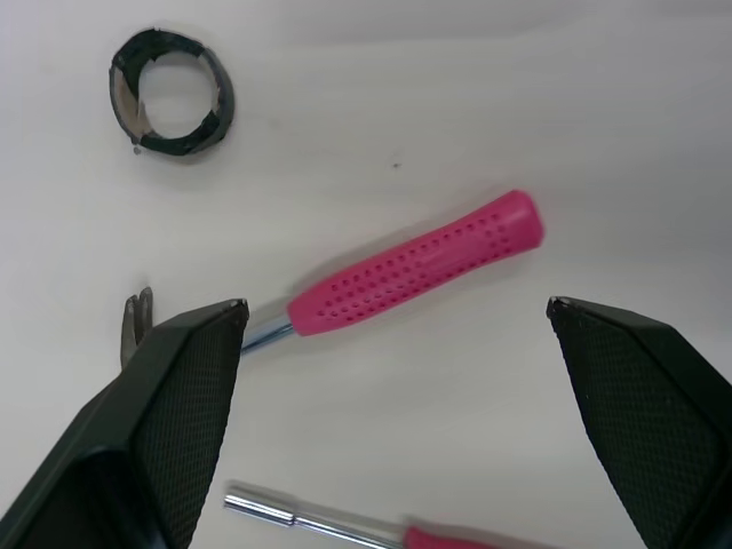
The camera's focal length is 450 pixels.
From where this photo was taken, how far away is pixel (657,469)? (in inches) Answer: 2.6 inches
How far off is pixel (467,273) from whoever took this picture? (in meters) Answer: 0.182 meters
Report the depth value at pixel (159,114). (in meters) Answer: 0.175 meters
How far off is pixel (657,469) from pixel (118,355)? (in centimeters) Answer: 20.7 centimeters
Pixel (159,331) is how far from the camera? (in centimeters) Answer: 7.4 centimeters
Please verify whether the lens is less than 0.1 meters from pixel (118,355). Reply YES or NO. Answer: NO
